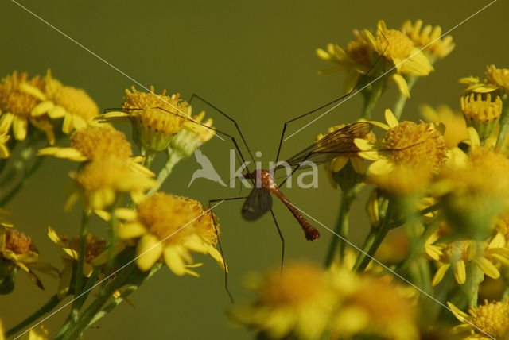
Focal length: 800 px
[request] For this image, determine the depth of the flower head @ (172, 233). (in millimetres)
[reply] roughly 118 millimetres
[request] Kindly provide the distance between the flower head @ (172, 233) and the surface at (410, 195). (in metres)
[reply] roughly 0.035 metres
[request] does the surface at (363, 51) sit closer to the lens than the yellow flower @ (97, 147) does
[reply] no
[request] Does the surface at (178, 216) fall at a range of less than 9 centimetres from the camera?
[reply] no
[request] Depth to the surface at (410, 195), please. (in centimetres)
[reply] roughly 11.3 centimetres
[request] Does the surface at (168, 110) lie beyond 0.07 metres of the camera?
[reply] yes
